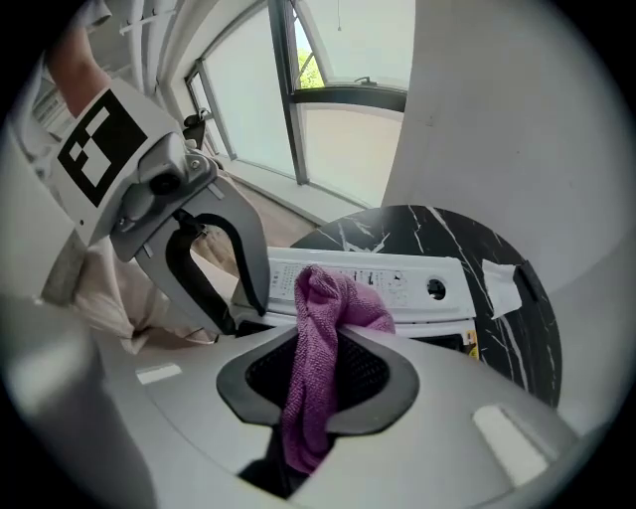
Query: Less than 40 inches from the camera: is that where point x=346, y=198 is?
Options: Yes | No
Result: No
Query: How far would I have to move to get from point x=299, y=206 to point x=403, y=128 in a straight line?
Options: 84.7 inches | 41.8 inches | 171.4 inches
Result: 41.8 inches
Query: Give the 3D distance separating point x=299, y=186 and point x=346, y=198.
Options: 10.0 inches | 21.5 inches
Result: 21.5 inches
